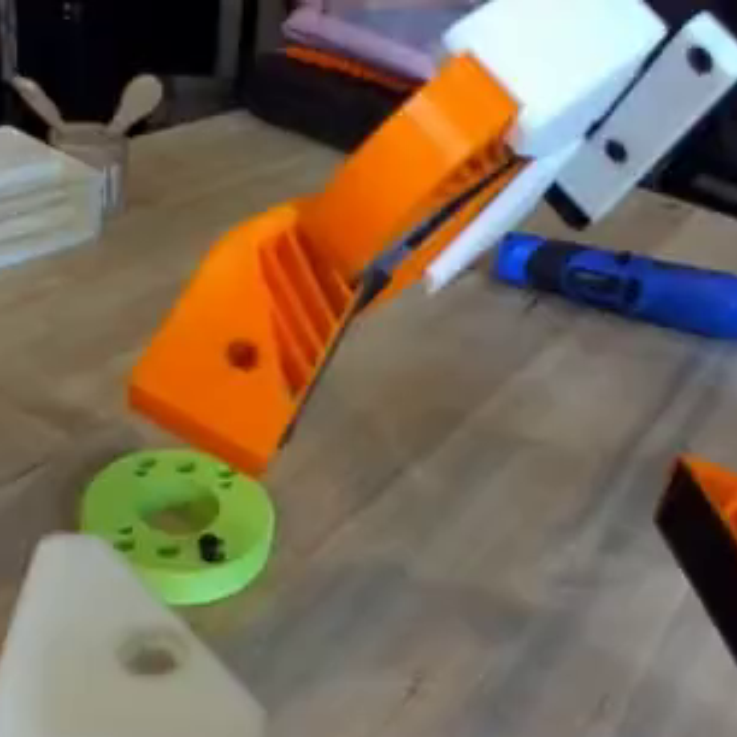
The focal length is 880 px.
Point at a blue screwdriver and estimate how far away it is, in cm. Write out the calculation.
Position in the image: (641, 285)
Edge pixels: (640, 319), (653, 258)
Apparent size = √((653 - 640)² + (319 - 258)²) = 62 px
Physical size ≈ 4.4 cm
Depth = focal length × physical size / apparent size = 880 × 4.4 / 62 = 62.5 cm
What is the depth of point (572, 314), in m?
0.65
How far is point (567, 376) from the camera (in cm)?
57.3
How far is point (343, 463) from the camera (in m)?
0.47
